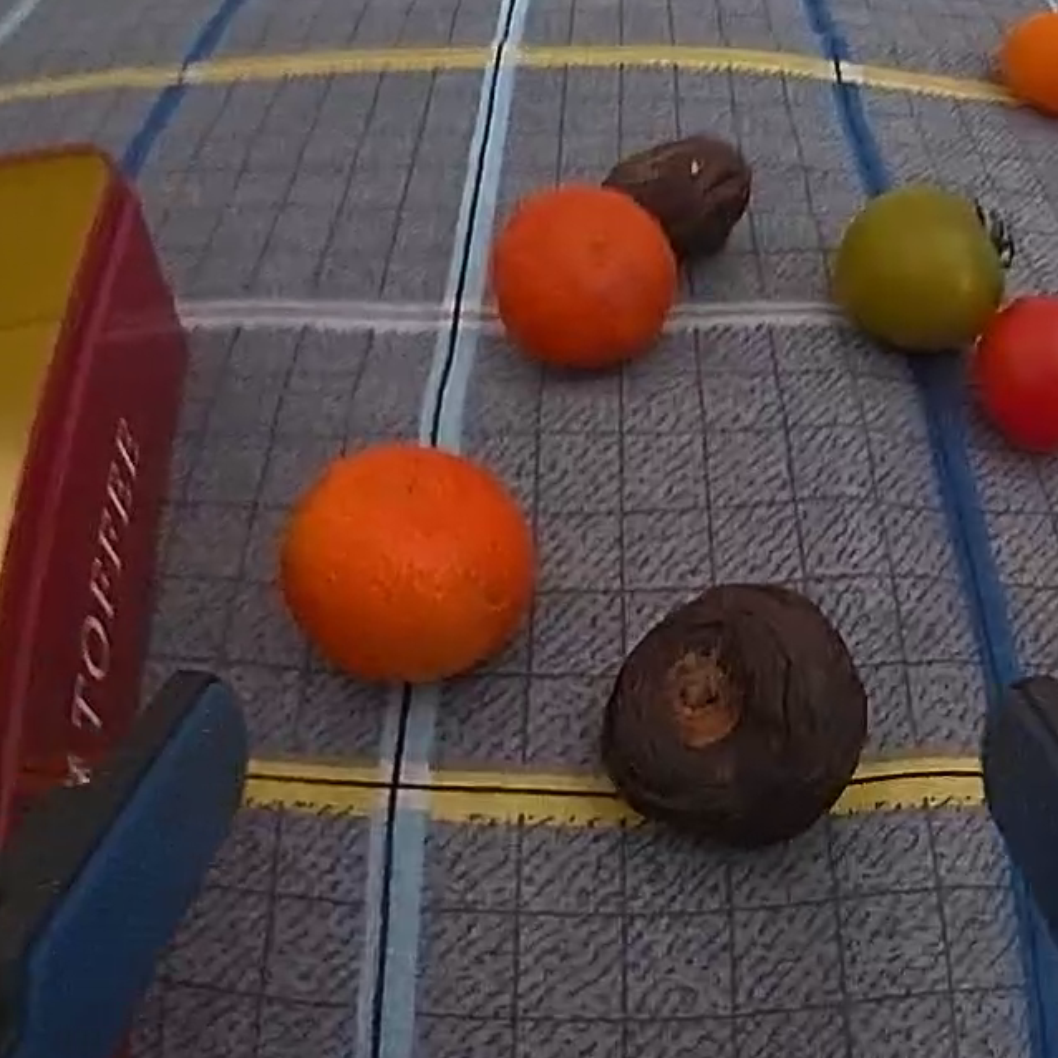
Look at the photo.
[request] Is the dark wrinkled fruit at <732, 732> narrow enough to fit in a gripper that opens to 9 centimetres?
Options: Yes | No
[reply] Yes
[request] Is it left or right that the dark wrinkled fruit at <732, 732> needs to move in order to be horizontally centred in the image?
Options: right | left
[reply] left
